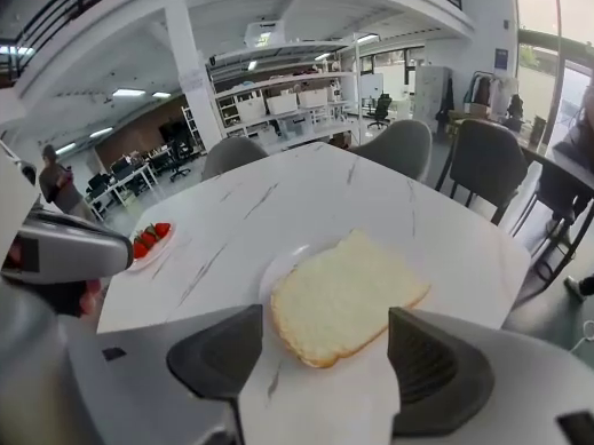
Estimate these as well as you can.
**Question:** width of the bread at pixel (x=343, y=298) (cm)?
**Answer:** 9.8cm.

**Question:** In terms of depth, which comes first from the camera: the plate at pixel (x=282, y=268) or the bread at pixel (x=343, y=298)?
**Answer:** The bread.

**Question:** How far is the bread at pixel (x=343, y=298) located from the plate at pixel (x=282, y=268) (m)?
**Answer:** 0.087m.

